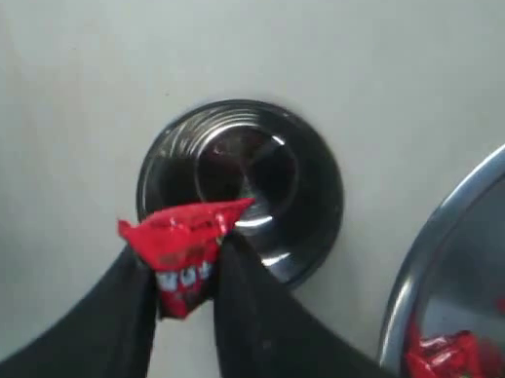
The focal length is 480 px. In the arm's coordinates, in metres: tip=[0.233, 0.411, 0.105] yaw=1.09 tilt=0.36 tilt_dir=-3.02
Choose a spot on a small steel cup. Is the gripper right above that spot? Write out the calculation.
Small steel cup: pixel (271, 170)
Where the gripper would land: (190, 266)
Error right in the image ≈ 0.016 m
Error up in the image ≈ 0.012 m
Image right, in the arm's axes = (cos(yaw), sin(yaw)) = (cos(1.09), sin(1.09)) = (0.462, 0.887)
Image up, in the arm's axes = (-sin(yaw), cos(yaw)) = (-0.887, 0.462)
Move = error right * image right + error up * image up = 0.016 * (0.462, 0.887) + 0.012 * (-0.887, 0.462) = (-0.003, 0.020) m
New position = tip + move = (0.233, 0.411) + (-0.003, 0.020) = (0.230, 0.431) m
Distance to move = sqrt((-0.003)^2 + 0.020^2) = 0.02022 m
Lined up (within 0.02 m)? 0.02022 >= 0.02, so no
